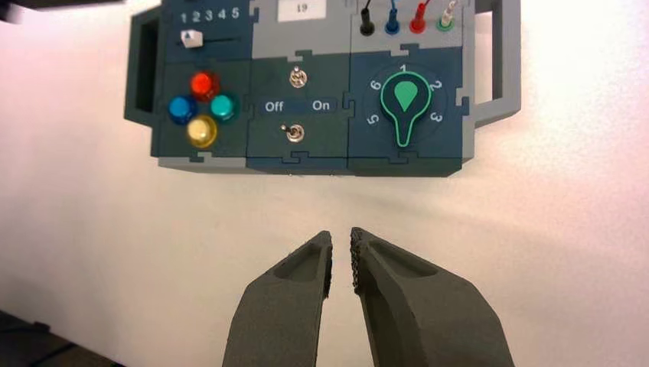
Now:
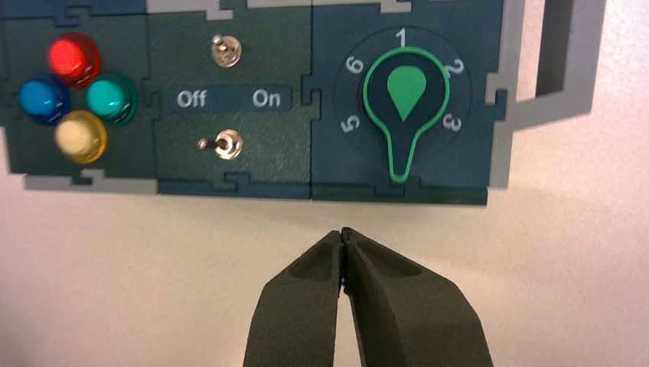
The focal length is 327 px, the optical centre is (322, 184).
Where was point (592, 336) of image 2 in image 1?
[567, 297]
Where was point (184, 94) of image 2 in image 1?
[270, 103]
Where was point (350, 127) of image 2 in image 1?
[372, 121]
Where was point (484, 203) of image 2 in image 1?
[460, 167]
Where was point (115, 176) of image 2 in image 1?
[219, 156]
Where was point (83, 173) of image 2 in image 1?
[199, 155]
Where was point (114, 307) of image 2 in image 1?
[185, 279]
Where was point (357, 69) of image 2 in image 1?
[377, 87]
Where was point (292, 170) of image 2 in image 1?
[336, 149]
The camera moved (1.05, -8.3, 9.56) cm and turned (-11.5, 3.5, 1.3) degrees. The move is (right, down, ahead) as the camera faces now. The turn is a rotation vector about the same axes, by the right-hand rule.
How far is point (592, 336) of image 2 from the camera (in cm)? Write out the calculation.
Same point in image 1: (567, 297)
Lens distortion: small
With the camera's turn undone = (567, 297) rotated by (11.5, -3.5, -1.3) degrees = (529, 220)
Shift in y = 220 − 336 = -116 px
Pixels from centre = 220 − 184 = 36 px
Depth = (focal length × move down − pixels from centre × move ahead) / shift = (327 × (-8.3) − 36 × 9.56) / (-116) = (-2714.1 − 344.16) / (-116) = -3058.26 / (-116) = 26.4 cm
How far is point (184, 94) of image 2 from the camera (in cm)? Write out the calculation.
Same point in image 1: (270, 103)
Lens distortion: small
With the camera's turn undone = (270, 103) rotated by (11.5, -3.5, -1.3) degrees = (242, 29)
Shift in y = 29 − 94 = -65 px
Pixels from centre = 29 − 184 = -155 px
Depth = (focal length × move down − pixels from centre × move ahead) / shift = (327 × (-8.3) − (-155) × 9.56) / (-65) = (-2714.1 − (-1481.8)) / (-65) = -1232.3 / (-65) = 19.0 cm
